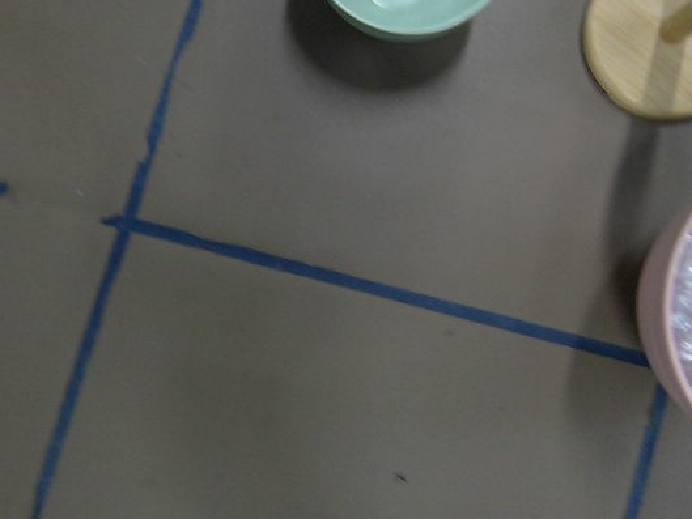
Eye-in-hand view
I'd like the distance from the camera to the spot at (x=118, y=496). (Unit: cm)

41.3 cm.

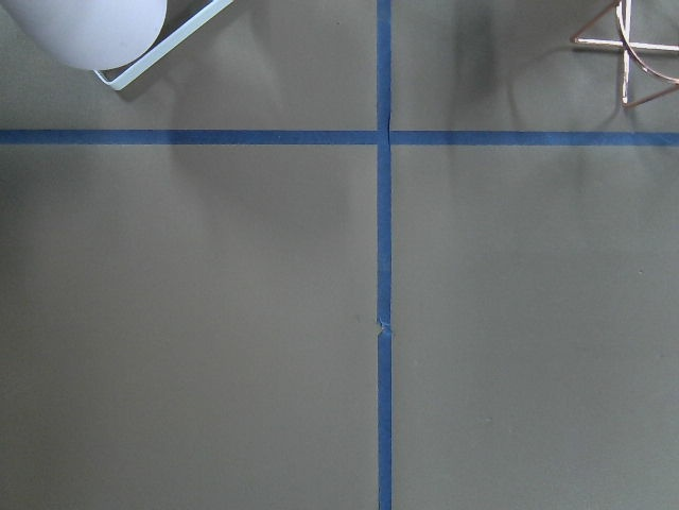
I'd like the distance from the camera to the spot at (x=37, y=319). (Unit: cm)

33.9 cm.

